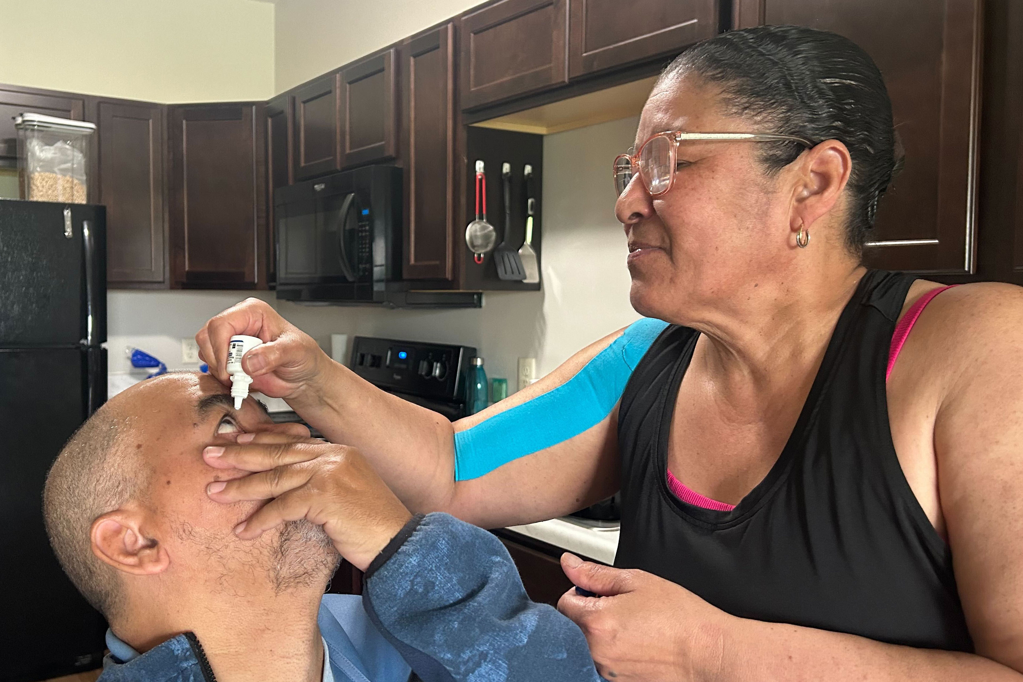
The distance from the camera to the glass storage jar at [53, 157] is 3.89 metres.
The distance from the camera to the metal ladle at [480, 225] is 3.35 metres.
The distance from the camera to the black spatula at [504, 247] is 3.41 metres.
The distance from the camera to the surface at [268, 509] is 1.80 metres.
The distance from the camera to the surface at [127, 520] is 1.85 metres.
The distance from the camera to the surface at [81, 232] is 3.70 metres.
